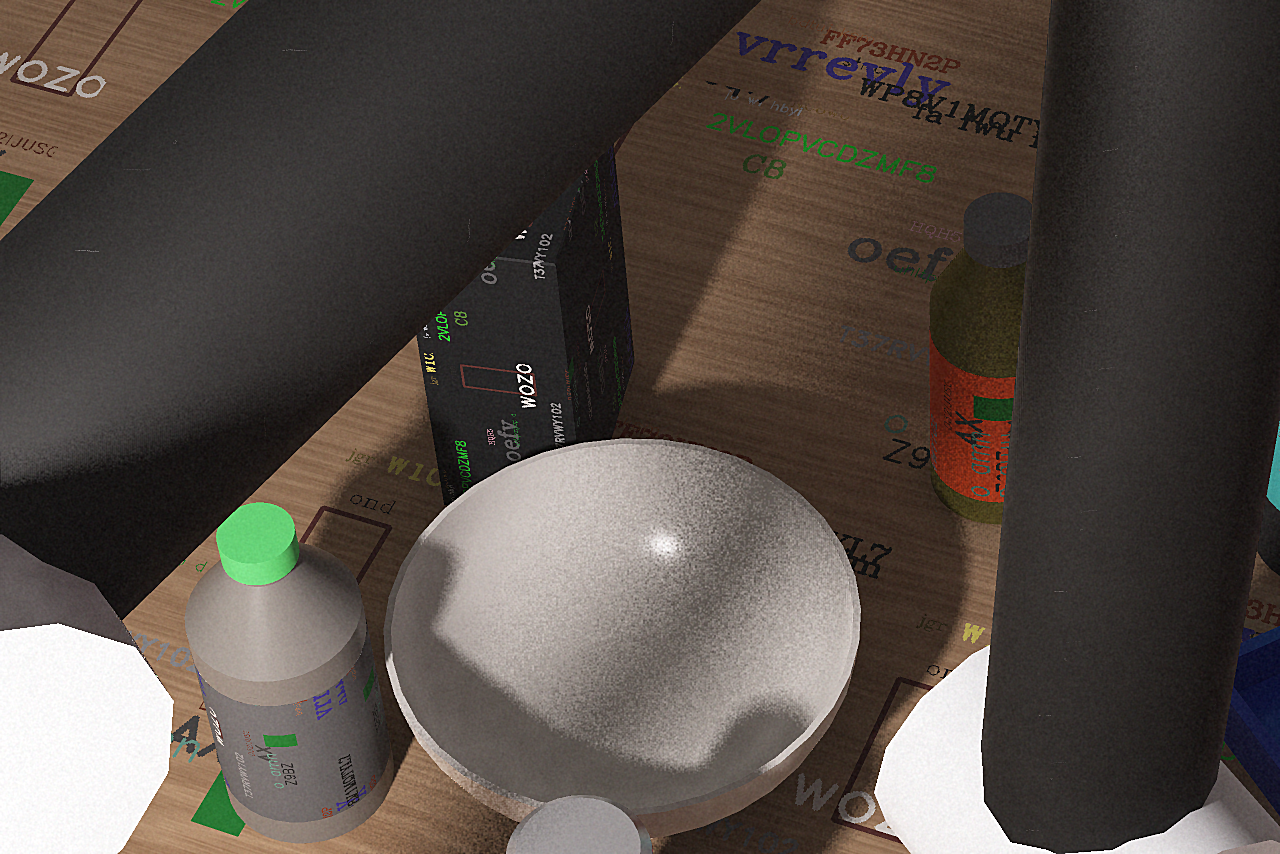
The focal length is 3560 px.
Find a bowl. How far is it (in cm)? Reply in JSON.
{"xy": [624, 632], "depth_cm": 150.1}
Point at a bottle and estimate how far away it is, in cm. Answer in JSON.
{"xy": [977, 357], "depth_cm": 145.5}
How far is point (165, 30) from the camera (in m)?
1.774
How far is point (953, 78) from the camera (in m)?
1.716
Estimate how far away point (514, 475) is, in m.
1.487
